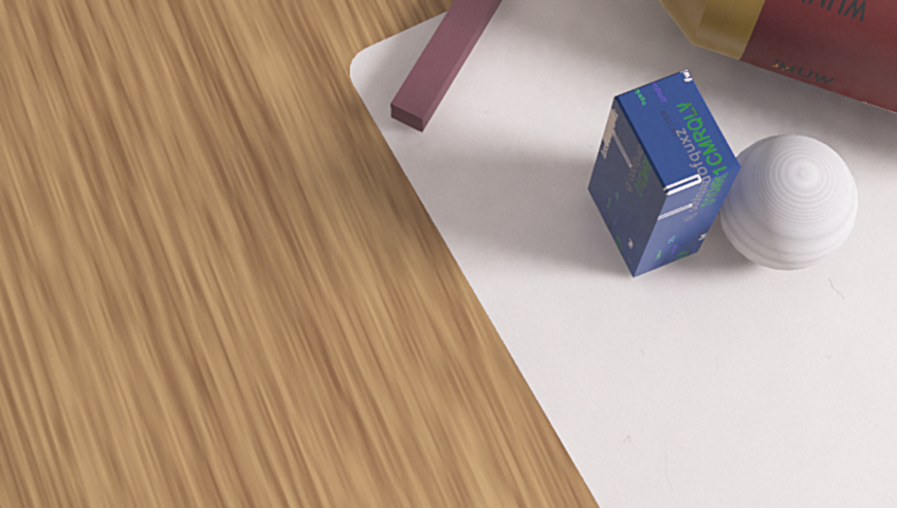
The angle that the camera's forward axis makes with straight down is 22 deg.
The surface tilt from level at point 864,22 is 53 deg.
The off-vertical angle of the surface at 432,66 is 90 deg.
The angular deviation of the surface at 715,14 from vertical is 16 deg.
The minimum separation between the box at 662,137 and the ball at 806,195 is 0.5 centimeters.
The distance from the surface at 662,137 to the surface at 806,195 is 5.3 centimeters.
